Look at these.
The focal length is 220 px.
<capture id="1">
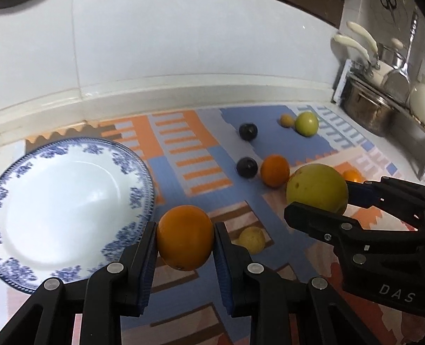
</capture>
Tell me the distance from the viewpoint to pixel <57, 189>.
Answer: 0.206 m
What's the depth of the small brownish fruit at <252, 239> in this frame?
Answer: 0.187 m
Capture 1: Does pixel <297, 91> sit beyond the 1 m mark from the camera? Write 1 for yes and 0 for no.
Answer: 0
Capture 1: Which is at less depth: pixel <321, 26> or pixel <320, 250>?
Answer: pixel <320, 250>
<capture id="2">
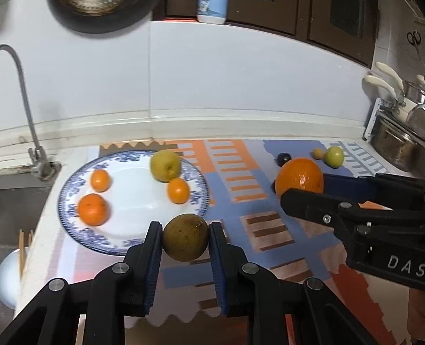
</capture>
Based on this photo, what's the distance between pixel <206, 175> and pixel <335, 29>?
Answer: 0.602 m
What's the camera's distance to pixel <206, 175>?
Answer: 0.363 m
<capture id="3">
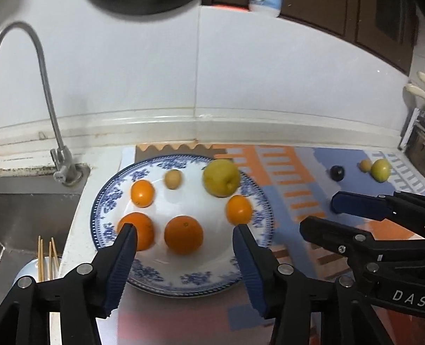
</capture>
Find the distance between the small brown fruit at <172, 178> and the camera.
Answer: 0.281 m
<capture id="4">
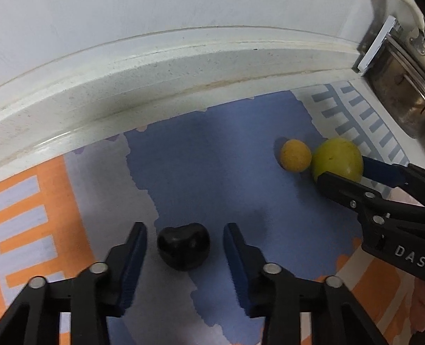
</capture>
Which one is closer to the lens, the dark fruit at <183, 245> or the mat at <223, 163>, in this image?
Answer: the dark fruit
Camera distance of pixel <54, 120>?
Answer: 0.133 m
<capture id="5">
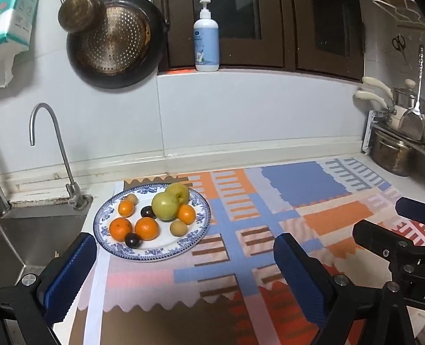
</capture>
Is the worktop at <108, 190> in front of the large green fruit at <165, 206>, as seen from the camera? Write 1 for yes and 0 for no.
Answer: 0
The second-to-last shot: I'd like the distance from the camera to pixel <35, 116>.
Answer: 0.118 m
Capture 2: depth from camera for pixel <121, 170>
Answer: 0.337 m
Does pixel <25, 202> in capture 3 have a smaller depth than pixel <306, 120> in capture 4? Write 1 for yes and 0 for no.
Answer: 0
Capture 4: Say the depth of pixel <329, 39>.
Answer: 0.261 m
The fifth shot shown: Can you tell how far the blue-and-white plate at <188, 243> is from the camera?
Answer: 0.322 m
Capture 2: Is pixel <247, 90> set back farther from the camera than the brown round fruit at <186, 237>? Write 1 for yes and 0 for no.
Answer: 1
